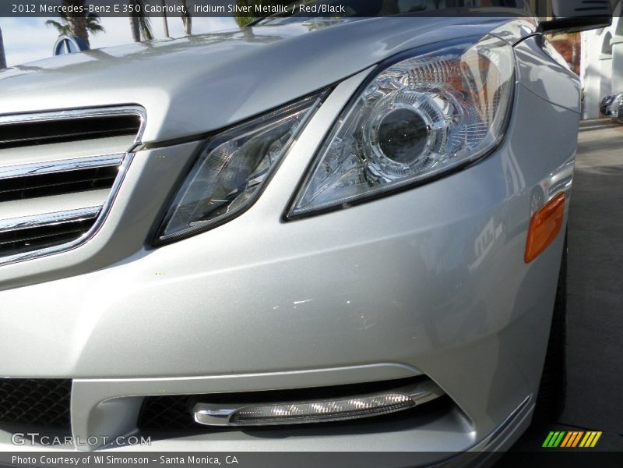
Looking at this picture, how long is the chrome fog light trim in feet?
1.2 feet end to end.

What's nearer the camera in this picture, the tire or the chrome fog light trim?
That would be the chrome fog light trim.

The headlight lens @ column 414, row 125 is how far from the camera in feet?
Depth: 4.7 feet.

